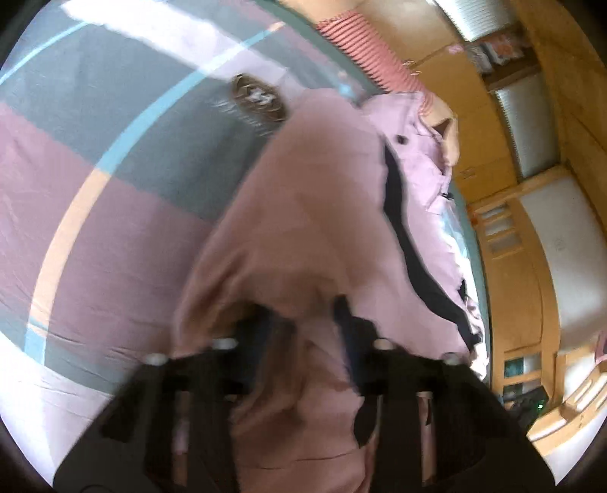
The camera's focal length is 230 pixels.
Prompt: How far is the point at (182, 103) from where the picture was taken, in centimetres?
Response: I'd say 15.2 cm.

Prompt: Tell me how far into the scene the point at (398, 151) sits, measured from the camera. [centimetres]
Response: 31.5 cm or so.

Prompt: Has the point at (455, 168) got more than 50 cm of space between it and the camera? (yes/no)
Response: yes

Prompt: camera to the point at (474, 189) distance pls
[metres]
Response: Estimated at 1.245 m.

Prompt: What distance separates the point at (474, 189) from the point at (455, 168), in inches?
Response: I'd say 10.2 in.

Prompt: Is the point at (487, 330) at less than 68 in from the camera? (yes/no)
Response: yes

